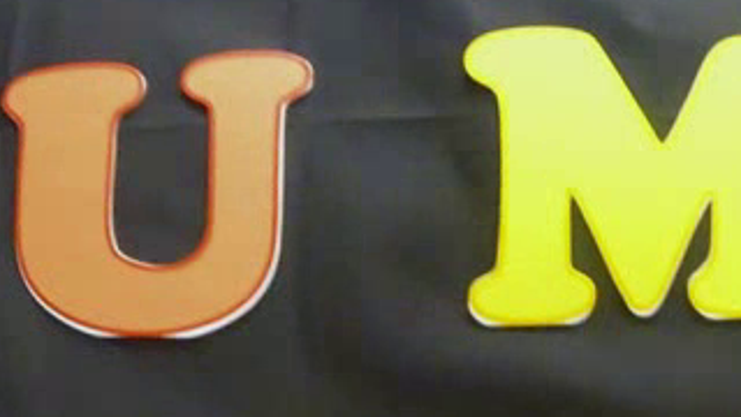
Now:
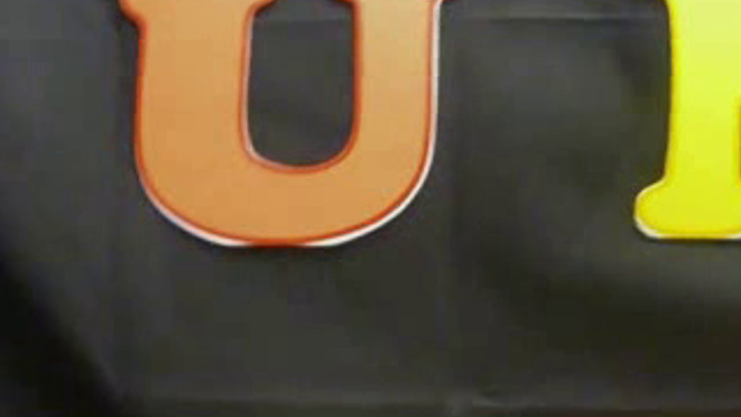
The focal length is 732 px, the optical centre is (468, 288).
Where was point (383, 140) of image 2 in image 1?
[234, 238]
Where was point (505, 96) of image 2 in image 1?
[347, 193]
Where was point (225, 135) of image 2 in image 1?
[94, 234]
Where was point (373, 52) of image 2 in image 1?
[226, 154]
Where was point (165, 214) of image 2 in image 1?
[43, 306]
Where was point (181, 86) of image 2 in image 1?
[55, 187]
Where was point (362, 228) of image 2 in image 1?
[218, 321]
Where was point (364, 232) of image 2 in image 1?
[220, 325]
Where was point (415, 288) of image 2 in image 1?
[266, 374]
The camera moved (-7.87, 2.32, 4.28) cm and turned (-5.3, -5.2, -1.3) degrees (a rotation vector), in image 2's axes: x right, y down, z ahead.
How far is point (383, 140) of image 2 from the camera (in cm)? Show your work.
In image 1: (234, 238)
Lens distortion: too large to triangulate
Depth by eye ≈ 58.3 cm
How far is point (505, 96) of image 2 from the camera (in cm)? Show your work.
In image 1: (347, 193)
Lens distortion: too large to triangulate
Depth by eye ≈ 57.4 cm
